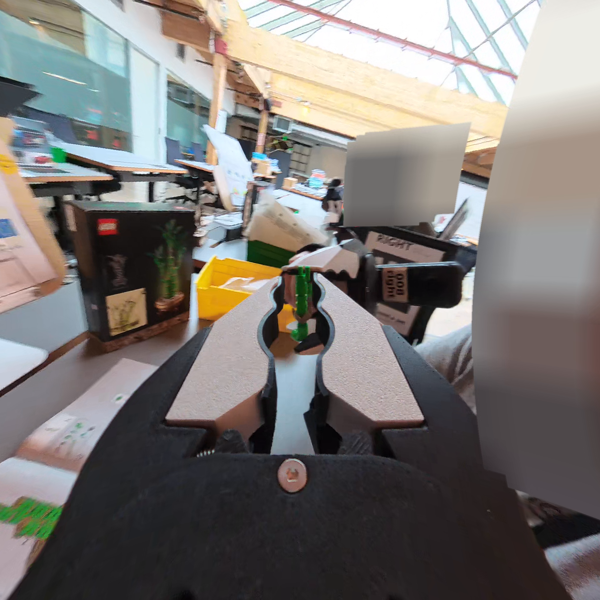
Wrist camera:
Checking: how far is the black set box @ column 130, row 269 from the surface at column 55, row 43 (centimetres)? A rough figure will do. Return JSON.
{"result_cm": 565}
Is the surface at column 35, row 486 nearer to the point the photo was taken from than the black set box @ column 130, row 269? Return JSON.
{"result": true}
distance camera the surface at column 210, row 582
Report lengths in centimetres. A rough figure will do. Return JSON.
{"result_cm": 4}
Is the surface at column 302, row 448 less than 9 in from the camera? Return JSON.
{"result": false}
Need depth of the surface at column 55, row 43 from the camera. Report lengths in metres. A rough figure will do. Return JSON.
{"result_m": 3.53}
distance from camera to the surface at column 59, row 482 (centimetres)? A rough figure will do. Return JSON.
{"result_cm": 29}
